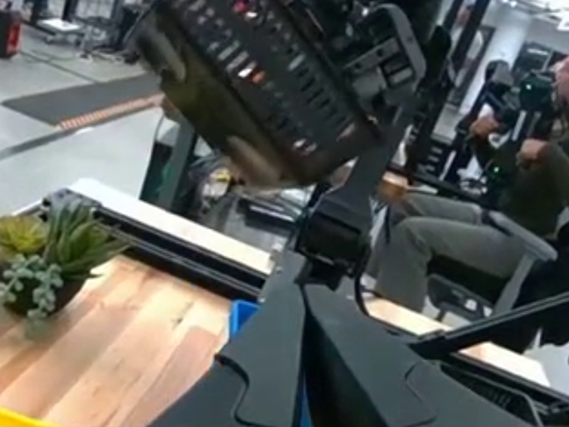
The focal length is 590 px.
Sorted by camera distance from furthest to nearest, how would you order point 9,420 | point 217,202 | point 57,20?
point 57,20
point 217,202
point 9,420

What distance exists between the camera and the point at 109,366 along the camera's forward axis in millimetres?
552

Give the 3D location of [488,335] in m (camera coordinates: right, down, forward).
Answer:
(0.240, 0.144, 0.708)

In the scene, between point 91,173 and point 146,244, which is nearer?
point 146,244

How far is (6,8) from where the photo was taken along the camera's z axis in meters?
4.306

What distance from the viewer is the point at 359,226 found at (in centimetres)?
69.4

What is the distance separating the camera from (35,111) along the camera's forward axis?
3613mm

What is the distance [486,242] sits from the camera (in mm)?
1791

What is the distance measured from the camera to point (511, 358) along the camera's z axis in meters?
0.839

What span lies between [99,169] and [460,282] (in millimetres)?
2071

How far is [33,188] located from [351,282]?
2334mm

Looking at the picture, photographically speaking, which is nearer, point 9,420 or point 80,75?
point 9,420

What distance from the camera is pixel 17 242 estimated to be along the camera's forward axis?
555mm

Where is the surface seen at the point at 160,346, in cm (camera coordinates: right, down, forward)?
(-13.0, 13.9, 61.0)

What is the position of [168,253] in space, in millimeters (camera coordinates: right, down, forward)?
(-156, 54, 780)

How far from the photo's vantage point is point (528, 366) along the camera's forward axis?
0.841 meters

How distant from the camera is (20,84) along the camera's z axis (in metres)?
4.005

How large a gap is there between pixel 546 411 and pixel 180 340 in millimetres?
458

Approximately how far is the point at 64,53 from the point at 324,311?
18.431 feet

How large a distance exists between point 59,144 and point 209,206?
44.66 inches

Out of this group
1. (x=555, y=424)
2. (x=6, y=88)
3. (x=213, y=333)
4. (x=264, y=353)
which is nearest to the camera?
(x=264, y=353)

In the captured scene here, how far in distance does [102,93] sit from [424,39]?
4.318m

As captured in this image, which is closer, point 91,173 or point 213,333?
point 213,333
